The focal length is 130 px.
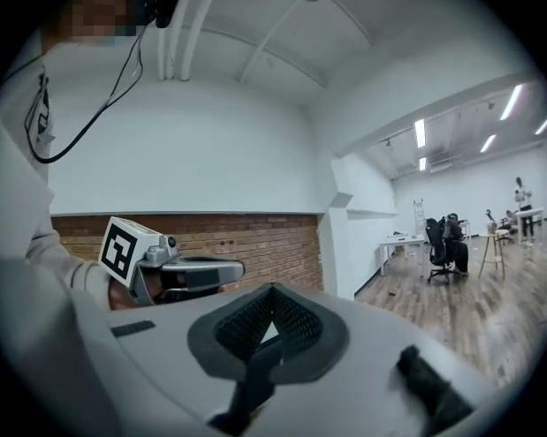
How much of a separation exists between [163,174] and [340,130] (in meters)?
1.874

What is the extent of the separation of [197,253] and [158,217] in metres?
0.387

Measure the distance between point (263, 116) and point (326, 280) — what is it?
6.772 feet

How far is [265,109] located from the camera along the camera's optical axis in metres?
1.313

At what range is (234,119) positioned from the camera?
42.34 inches

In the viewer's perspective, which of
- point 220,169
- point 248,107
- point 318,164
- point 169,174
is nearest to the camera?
point 169,174

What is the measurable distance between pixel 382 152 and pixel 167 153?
468.7 cm

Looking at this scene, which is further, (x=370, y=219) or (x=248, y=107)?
(x=370, y=219)

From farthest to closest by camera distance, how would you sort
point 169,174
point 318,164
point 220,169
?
point 318,164, point 220,169, point 169,174

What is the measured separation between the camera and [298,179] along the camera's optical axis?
4.540 ft

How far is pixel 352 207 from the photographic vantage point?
194.5cm

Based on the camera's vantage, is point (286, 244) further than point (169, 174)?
Yes

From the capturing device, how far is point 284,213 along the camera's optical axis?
1.241 m

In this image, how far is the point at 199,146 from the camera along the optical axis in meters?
0.878

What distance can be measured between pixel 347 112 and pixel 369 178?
214.7 centimetres

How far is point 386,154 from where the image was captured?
9.986 ft

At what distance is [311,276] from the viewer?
1.454m

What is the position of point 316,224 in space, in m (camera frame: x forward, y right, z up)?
(1.625, 0.542, -0.077)

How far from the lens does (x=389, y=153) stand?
2995 mm

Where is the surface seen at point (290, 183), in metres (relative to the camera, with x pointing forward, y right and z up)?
(1.312, 0.169, 0.356)

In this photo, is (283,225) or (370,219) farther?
(370,219)

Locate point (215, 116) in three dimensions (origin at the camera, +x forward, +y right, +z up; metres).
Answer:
(0.976, -0.524, 0.928)

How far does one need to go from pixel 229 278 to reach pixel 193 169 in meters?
0.954
